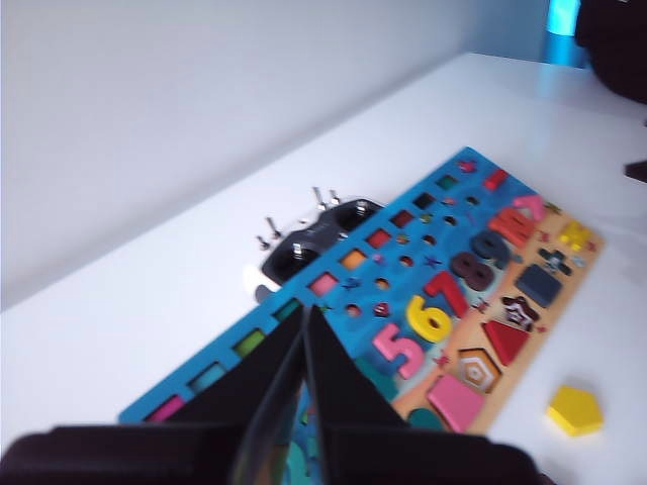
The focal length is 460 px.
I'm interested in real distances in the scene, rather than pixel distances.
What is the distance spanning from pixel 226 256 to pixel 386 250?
7.63 inches

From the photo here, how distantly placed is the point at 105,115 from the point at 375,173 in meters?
0.333

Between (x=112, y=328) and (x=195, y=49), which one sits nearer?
(x=112, y=328)

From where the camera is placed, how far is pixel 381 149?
681 millimetres

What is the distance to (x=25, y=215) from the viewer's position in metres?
0.470

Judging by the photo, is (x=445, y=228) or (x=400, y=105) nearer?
(x=445, y=228)

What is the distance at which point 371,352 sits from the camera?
14.02 inches

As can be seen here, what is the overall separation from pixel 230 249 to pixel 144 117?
17.5cm

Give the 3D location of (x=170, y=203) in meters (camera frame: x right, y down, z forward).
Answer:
(-0.207, -0.051, 0.588)

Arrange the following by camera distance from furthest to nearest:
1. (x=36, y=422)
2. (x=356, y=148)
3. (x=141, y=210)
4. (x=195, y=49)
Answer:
(x=356, y=148) > (x=141, y=210) > (x=195, y=49) > (x=36, y=422)

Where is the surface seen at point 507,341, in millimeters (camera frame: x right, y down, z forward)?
(147, 82, 386)

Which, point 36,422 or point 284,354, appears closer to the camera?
point 284,354

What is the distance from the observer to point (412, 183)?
61.0cm

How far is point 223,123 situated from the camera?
0.597m

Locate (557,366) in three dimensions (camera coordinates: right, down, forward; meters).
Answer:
(0.188, 0.102, 0.384)

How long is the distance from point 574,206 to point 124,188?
1.744 ft

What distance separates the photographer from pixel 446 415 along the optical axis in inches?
13.16

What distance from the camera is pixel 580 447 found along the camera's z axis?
33.4cm

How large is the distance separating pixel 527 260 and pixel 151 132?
0.433 m

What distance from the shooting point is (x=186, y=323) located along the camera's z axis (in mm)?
444

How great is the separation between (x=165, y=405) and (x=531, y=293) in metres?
0.325

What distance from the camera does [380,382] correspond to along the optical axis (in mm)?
339

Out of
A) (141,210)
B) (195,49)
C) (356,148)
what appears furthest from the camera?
(356,148)
